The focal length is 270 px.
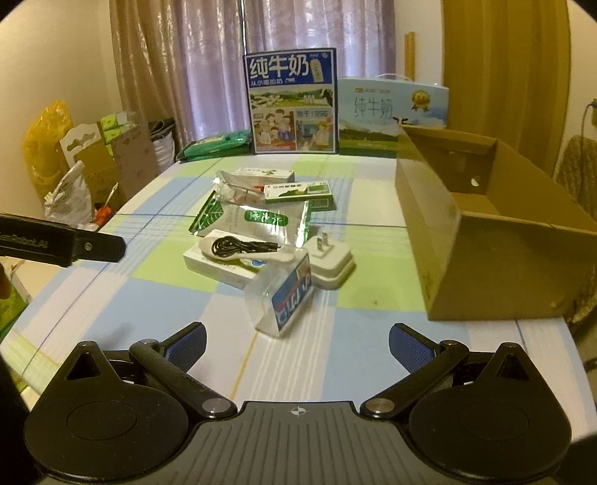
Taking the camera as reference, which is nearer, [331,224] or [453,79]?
[331,224]

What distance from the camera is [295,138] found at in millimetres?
647

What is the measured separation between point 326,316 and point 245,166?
0.467 m

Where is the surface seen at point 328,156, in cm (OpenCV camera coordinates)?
(8.3, -23.8, 64.3)

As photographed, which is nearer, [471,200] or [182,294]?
[182,294]

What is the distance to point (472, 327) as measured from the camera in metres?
0.242

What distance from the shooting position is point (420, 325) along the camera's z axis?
25.5cm

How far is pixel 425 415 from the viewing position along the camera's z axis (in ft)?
0.160

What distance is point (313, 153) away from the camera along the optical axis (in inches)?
26.07

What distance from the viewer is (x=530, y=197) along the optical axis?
31.2 cm

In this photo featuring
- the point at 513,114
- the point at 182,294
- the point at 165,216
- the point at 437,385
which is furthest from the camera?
the point at 513,114

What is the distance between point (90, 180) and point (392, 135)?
1243mm

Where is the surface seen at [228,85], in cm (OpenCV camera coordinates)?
(-37.7, -95.9, 133.9)

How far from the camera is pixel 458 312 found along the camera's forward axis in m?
0.239

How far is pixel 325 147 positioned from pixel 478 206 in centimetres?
38.5

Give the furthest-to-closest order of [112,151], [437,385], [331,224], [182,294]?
[112,151]
[331,224]
[182,294]
[437,385]

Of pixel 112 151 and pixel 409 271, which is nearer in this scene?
pixel 409 271

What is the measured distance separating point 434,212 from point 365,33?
138.8cm

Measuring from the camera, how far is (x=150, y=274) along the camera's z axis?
344 mm

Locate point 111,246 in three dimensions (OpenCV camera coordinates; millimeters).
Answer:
(-124, -5, 158)

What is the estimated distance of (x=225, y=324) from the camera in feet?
0.894

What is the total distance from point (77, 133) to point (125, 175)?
0.471m

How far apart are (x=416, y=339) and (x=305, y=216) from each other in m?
0.292
